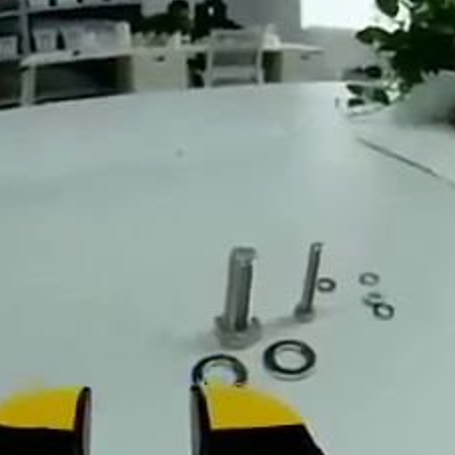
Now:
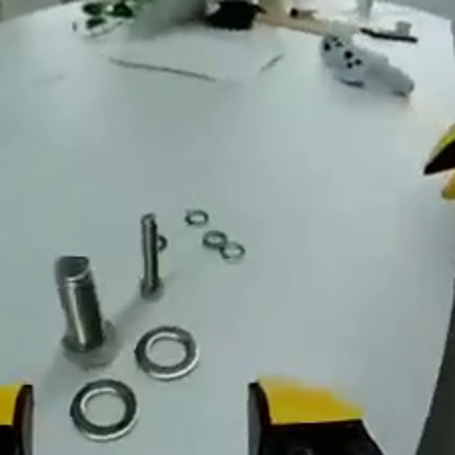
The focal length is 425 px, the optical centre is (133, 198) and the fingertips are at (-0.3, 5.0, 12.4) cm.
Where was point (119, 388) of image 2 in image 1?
[237, 367]
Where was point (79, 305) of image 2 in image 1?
[237, 286]
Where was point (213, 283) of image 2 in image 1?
[356, 327]
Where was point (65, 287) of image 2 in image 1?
[233, 269]
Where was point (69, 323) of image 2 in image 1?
[227, 302]
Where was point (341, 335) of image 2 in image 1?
[438, 404]
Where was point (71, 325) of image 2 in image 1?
[227, 304]
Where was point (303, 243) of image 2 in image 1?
[447, 325]
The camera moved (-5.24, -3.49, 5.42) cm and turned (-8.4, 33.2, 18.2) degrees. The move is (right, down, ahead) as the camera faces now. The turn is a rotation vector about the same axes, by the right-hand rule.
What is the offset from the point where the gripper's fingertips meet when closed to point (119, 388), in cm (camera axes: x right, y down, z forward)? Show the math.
Match in image 1: (237, 367)
Lens distortion: too large to triangulate
Estimated depth ≈ 21.5 cm
Right of the camera ≈ -0.8 cm
Down from the camera ≈ 10.3 cm
From the fingertips = (right, down, depth) − fingertips = (-0.8, 10.3, 21.5) − (-0.3, 5.0, 12.4) = (-0.5, 5.3, 9.1) cm
Would the fingertips close on that exact spot? no
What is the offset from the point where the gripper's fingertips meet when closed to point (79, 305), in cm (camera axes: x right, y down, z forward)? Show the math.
Match in image 1: (237, 286)
Lens distortion: too large to triangulate
Estimated depth ≈ 20.6 cm
Right of the camera = (x − centre x) × depth / focal length = (79 − 133) × 20.6 / 425 = -2.6 cm
Down from the camera = (y − centre y) × depth / focal length = (305 − 198) × 20.6 / 425 = 5.2 cm
From the fingertips = (right, down, depth) − fingertips = (-2.6, 5.2, 20.6) − (-0.3, 5.0, 12.4) = (-2.3, 0.2, 8.2) cm
Would the fingertips close on that exact spot? no
